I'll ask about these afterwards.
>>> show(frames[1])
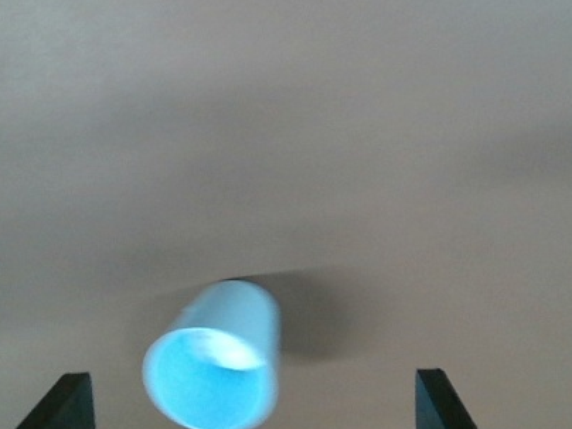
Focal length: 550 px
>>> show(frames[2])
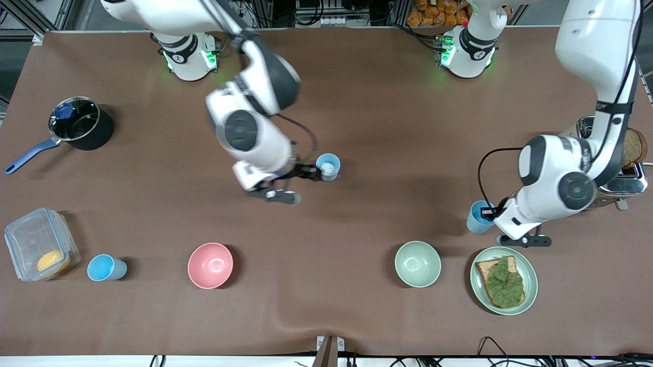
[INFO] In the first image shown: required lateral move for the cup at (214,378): Left
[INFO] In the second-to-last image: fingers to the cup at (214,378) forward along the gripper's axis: 175 millimetres
